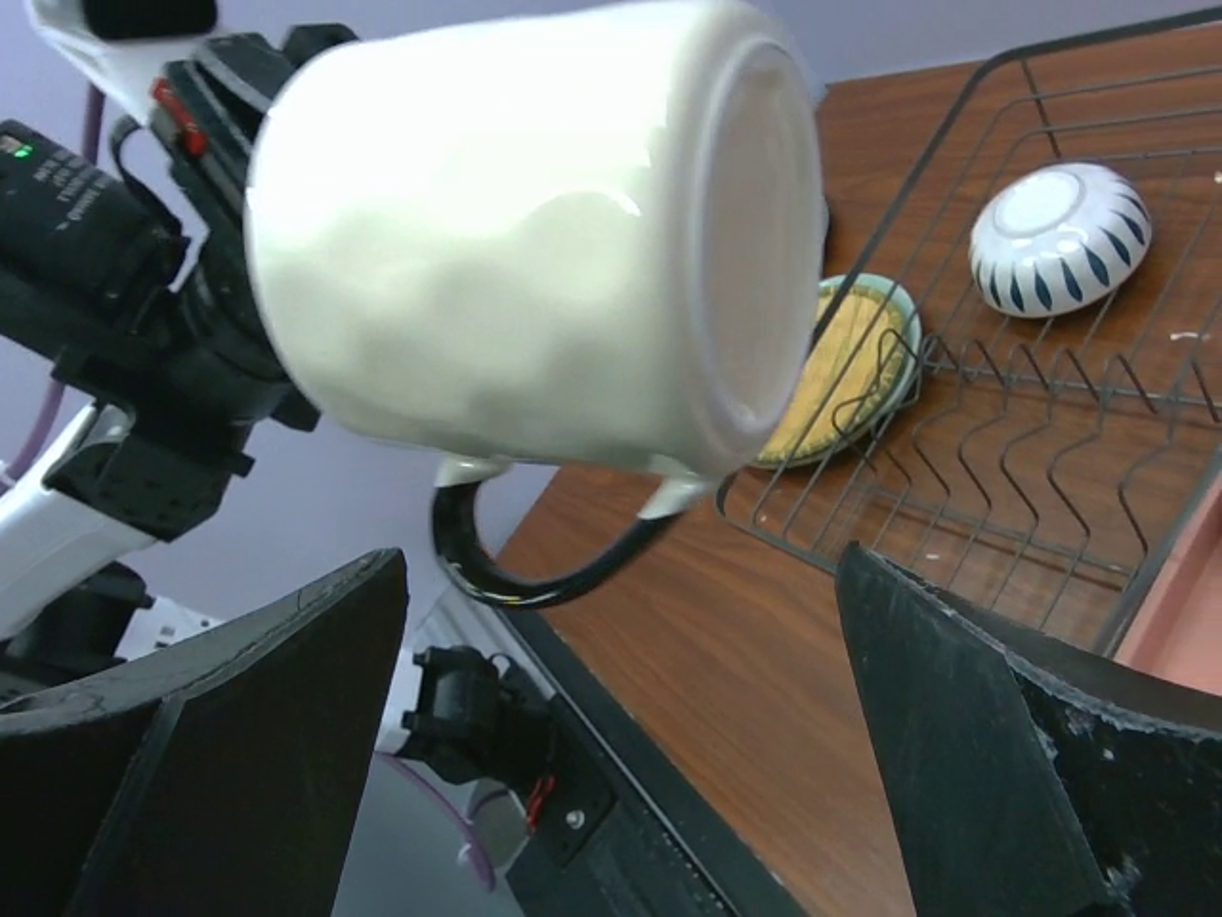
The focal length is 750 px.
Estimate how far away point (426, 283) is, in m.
0.12
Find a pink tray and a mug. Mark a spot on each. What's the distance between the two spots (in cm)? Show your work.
Pink tray: pixel (1173, 640), depth ≈ 37.1 cm
Mug: pixel (537, 230), depth ≈ 10.9 cm
Difference across the image ≈ 31.0 cm
Depth difference = 37.1 - 10.9 = 26.2 cm
Total distance = √(difference across the image² + depth difference²) = √(31.0² + 26.2²) = 40.6 cm
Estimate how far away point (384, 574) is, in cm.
13.6
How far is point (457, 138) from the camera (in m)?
0.11
